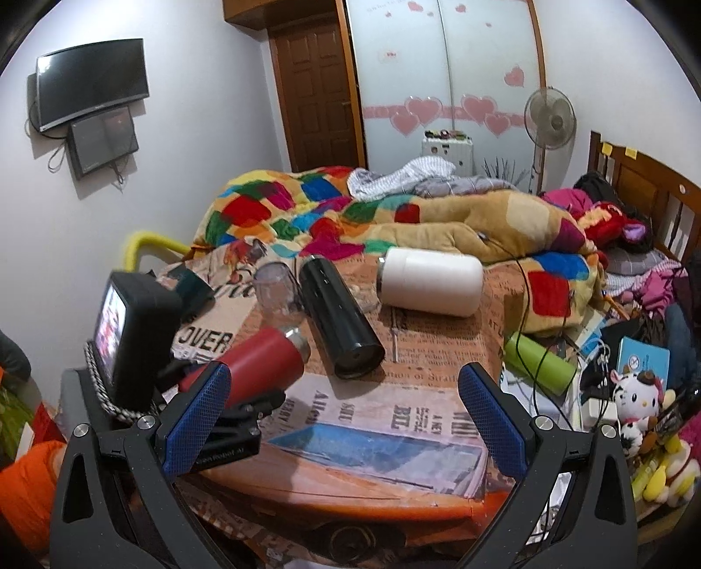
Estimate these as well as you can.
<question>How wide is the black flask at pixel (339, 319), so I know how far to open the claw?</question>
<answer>About 2.4 inches across.</answer>
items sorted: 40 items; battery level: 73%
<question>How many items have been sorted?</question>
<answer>40 items</answer>
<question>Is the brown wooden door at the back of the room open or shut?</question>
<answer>The brown wooden door looks shut.</answer>
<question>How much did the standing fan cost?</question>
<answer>I can't tell from the photo.</answer>
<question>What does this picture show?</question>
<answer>It shows a cluttered bedroom with several bottle-like containers lying on a newspaper-print surface in front of a bed with a colourful blanket, seen between a gripper's blue-padded fingers.</answer>
